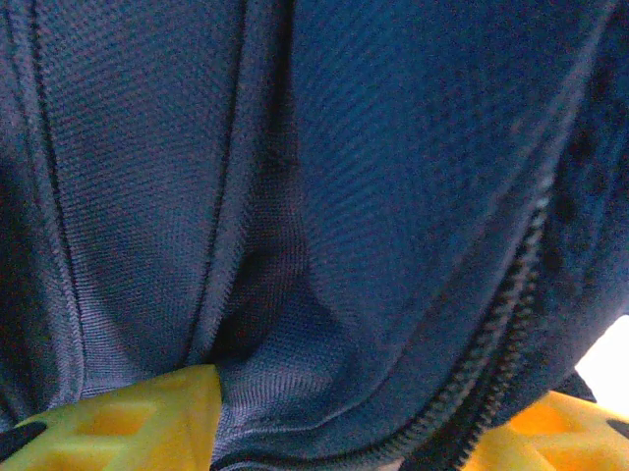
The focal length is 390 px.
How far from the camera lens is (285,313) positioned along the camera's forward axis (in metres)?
0.085

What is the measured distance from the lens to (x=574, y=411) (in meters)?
0.066

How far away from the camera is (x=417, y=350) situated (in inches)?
2.47

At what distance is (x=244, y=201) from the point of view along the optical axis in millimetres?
76

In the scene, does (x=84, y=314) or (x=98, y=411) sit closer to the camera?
(x=98, y=411)

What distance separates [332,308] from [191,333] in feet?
0.135

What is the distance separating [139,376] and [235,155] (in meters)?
0.070

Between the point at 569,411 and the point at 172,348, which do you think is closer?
the point at 569,411

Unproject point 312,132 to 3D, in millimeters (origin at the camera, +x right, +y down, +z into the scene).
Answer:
(-1, -17, 63)

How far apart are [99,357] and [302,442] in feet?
0.198

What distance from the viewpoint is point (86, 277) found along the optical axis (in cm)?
9.4

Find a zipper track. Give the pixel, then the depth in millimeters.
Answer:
(511,324), 59 millimeters

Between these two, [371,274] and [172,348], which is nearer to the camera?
[371,274]

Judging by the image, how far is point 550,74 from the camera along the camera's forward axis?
0.045m

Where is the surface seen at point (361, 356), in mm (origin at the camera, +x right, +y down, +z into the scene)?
(8, 22, 71)

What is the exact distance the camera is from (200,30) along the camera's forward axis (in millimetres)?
64

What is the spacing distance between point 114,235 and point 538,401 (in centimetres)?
9.3

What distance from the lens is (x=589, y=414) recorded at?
6.5 centimetres
